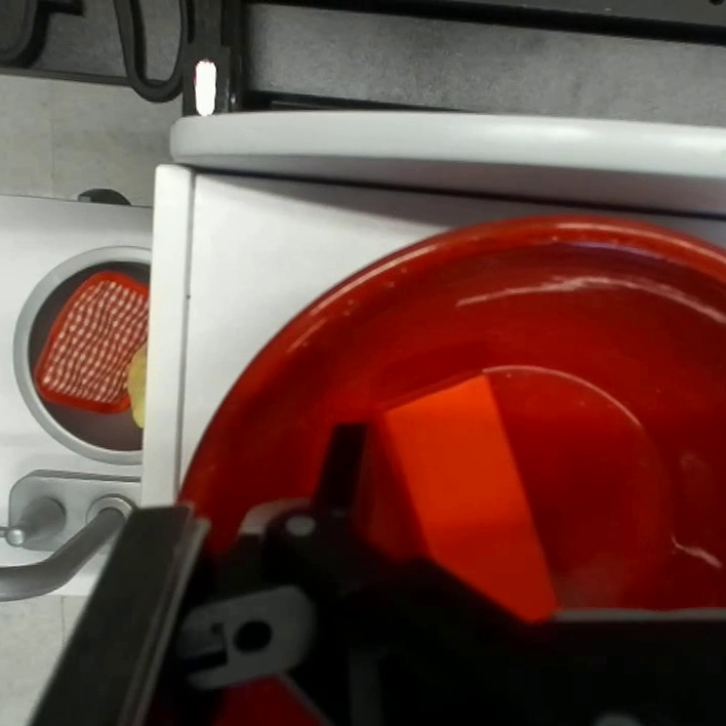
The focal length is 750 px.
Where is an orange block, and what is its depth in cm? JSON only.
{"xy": [445, 447], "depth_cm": 18.5}
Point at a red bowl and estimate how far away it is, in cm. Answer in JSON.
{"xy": [654, 357], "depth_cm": 18.0}
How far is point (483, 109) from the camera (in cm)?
32.2
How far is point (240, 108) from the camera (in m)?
0.290
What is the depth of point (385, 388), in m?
0.182
